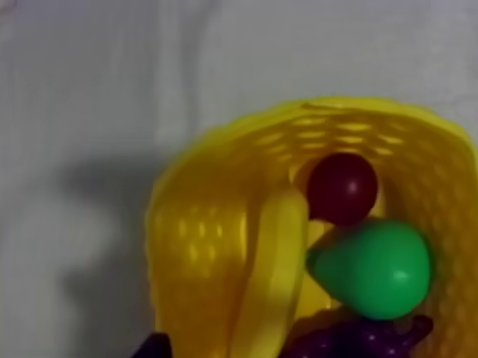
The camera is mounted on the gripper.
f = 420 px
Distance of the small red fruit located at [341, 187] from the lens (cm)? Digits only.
27.8

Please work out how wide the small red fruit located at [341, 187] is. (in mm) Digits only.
49

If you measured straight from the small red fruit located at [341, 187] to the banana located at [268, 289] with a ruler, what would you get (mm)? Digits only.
84

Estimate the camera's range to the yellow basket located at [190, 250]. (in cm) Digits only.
26.3

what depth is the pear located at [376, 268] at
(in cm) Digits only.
25.5

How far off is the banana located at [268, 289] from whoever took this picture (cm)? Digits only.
26.6

